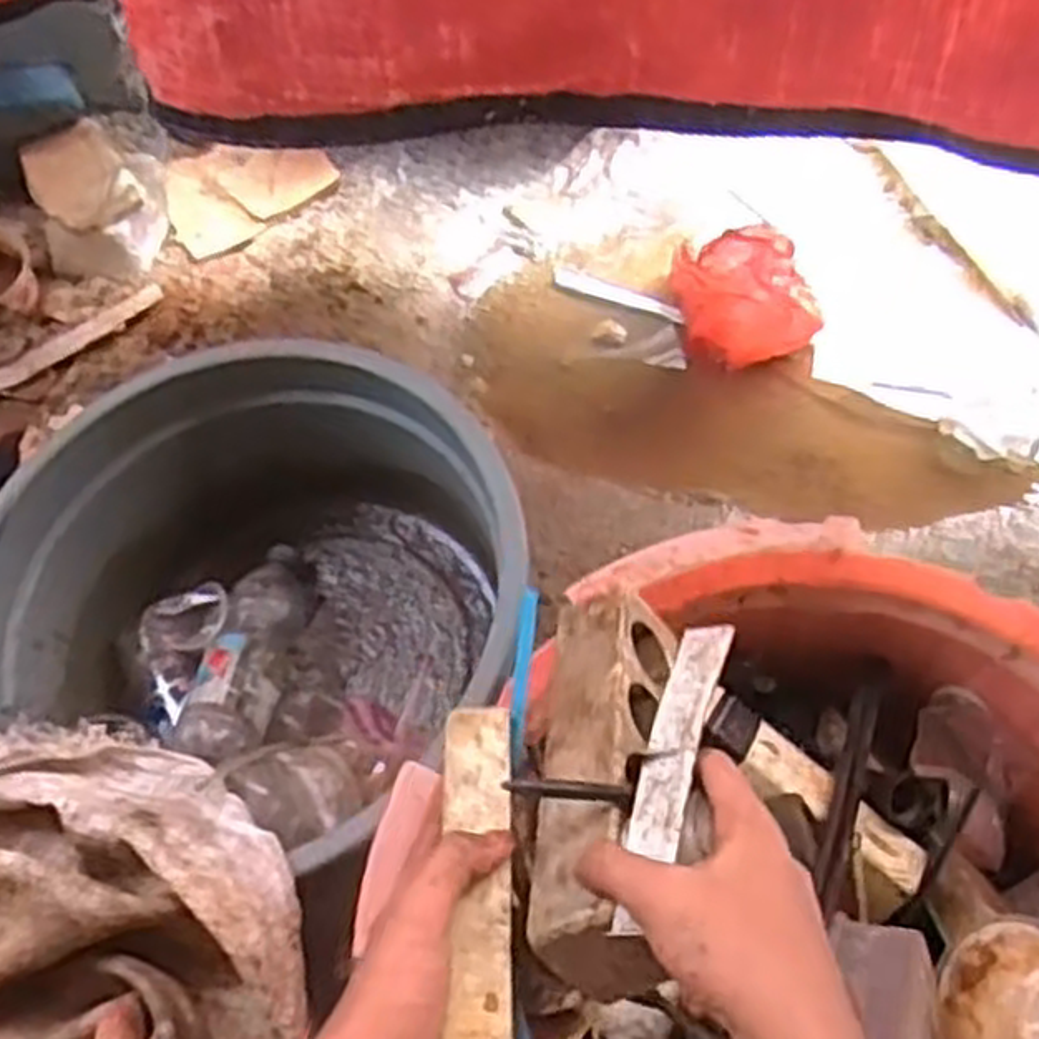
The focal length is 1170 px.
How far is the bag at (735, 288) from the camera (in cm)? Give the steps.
Endpoints: (725, 230), (769, 361)
Real size ~ 15.7 cm
Apparent size = sqrt((769 - 725)**2 + (361 - 230)**2) = 138 px
Depth = focal length * real size / apparent size = 1170 * 15.7 / 138 = 133.1 cm
